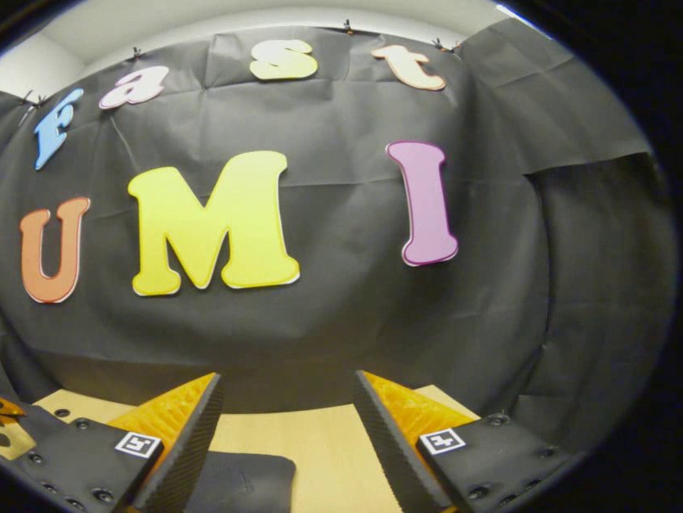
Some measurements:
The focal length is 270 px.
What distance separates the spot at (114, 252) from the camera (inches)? 16 inches
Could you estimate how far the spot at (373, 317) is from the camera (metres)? 0.52 metres
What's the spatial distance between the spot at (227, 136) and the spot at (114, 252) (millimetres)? 387 millimetres
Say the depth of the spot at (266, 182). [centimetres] 49 centimetres
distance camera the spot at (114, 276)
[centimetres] 39 centimetres
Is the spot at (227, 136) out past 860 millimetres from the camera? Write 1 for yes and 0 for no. 0
